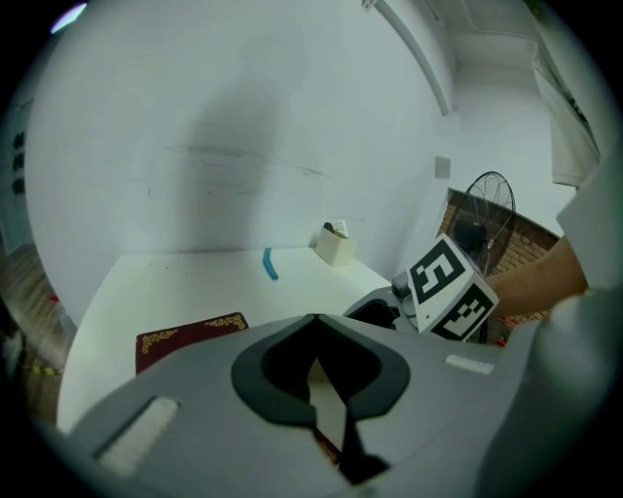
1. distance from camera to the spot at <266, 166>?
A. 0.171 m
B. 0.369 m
B
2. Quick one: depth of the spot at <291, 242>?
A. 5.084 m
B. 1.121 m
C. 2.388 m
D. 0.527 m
D
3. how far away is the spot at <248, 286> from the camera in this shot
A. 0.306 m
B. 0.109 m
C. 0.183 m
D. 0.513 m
A
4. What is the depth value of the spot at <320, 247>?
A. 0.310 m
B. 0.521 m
B
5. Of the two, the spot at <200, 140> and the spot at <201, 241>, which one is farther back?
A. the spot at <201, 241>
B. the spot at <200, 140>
A
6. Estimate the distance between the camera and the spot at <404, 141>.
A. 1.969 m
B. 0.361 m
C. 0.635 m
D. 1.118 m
C
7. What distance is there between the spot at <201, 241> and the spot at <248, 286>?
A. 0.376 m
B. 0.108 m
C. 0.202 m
C
